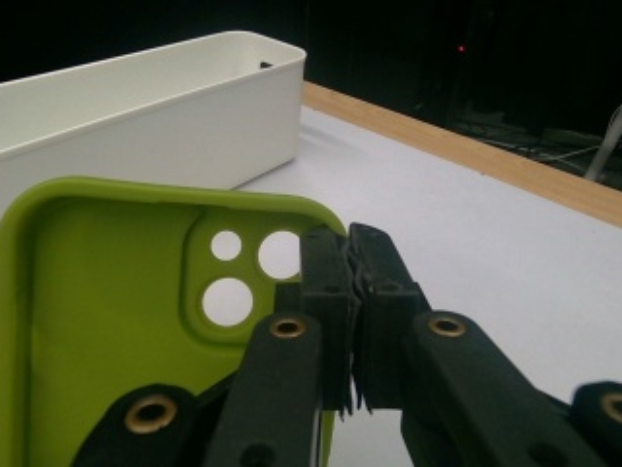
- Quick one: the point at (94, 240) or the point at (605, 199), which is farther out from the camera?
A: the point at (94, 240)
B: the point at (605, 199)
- B
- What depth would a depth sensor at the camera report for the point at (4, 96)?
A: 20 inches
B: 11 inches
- B
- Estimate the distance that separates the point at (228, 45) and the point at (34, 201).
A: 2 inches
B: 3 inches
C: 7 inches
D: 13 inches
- D
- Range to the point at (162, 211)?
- 3 inches
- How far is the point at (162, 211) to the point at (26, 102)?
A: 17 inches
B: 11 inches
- B
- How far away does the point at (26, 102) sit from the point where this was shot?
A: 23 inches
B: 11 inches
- B
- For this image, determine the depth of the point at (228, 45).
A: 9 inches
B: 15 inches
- B
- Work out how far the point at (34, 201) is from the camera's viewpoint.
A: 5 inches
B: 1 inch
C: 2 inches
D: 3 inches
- D
